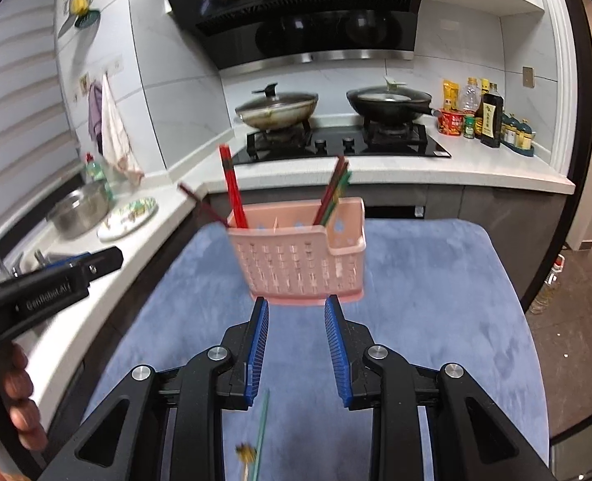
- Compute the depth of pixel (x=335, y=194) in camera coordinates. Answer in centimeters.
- approx. 28.1cm
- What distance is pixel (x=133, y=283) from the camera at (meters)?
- approx. 0.480m
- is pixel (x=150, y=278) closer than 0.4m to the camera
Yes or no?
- no
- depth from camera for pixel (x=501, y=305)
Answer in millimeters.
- approx. 311mm
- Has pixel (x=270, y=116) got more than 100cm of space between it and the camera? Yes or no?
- no
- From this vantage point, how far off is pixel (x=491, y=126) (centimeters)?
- approx. 70.7cm
